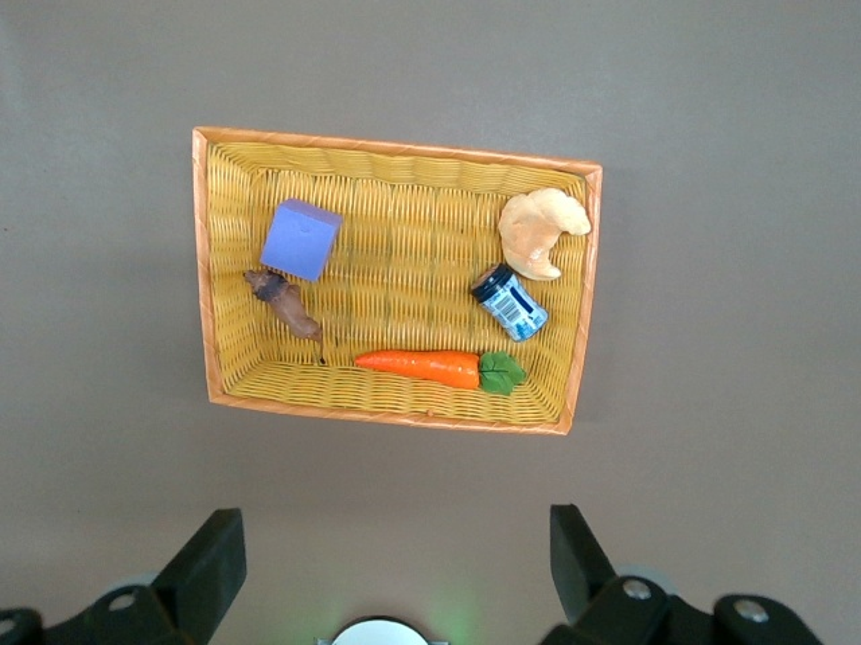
Q1. Quick check: the yellow basket wider than 30 centimeters?
Options: No | Yes
A1. Yes

Q2. how far away is the carrot at (494, 372) from the purple cube at (303, 229)
Options: 12.3 centimeters | 6.0 centimeters | 25.1 centimeters
A2. 25.1 centimeters

